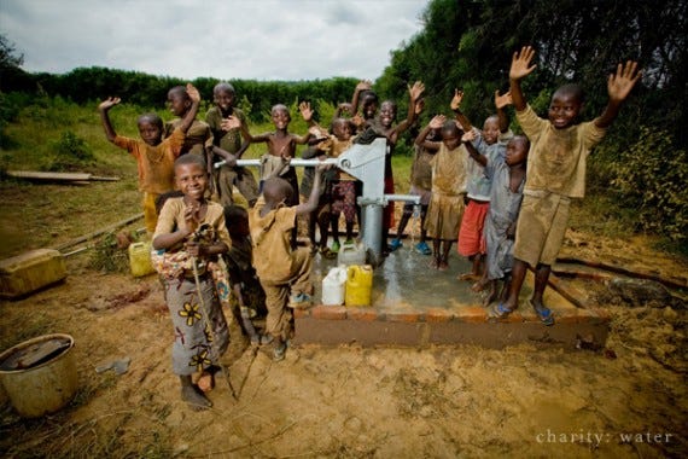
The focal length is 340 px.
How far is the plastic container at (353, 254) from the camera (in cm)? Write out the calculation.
Edges: (337, 254), (366, 254)
Actual span ≈ 27.9 cm
Span in the image = 366 - 337 = 29 px
Distance = focal length × actual span / span in the image = 340 × 27.9 / 29 = 327.1 cm
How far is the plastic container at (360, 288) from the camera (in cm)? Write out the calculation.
Edges: (360, 265), (357, 307)
Actual span ≈ 37.2 cm
Span in the image = √((360 - 357)² + (307 - 265)²) = 42 px
Distance = focal length × actual span / span in the image = 340 × 37.2 / 42 = 301.1 cm
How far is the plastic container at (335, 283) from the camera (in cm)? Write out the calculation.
Edges: (334, 266), (333, 306)
Actual span ≈ 34.7 cm
Span in the image = √((334 - 333)² + (306 - 266)²) = 40 px
Distance = focal length × actual span / span in the image = 340 × 34.7 / 40 = 295.0 cm
